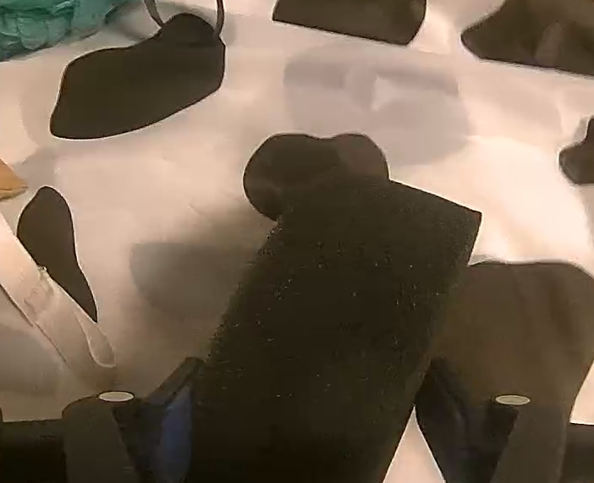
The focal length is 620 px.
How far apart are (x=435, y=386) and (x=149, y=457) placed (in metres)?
0.055

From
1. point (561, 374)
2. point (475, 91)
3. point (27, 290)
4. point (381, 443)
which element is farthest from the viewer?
point (475, 91)

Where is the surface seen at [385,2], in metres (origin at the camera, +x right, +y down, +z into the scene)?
(0.038, -0.104, 0.263)

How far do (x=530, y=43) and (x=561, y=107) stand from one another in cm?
3.4

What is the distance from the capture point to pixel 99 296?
208mm

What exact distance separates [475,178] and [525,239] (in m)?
0.028

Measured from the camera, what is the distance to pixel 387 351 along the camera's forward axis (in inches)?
4.57

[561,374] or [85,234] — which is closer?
[561,374]

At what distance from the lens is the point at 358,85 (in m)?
0.237

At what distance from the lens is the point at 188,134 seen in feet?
0.775

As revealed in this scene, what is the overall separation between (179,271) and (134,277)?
1.6 centimetres

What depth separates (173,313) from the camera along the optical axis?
0.203 m

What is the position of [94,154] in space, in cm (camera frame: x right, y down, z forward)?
(-7.9, -3.3, 23.7)

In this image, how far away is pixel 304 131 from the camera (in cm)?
22.8

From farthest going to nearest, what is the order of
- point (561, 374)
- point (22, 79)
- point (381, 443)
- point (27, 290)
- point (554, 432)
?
point (22, 79), point (27, 290), point (561, 374), point (381, 443), point (554, 432)

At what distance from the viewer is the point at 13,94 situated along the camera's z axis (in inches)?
10.09

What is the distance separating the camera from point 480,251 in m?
0.204

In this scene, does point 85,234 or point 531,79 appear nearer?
point 85,234

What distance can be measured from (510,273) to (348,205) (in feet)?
0.305

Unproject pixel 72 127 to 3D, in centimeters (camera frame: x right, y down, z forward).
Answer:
(-9.2, -4.6, 24.5)

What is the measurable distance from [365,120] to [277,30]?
0.062m

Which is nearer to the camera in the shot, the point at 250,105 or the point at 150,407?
the point at 150,407

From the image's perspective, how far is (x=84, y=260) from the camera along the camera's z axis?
215mm
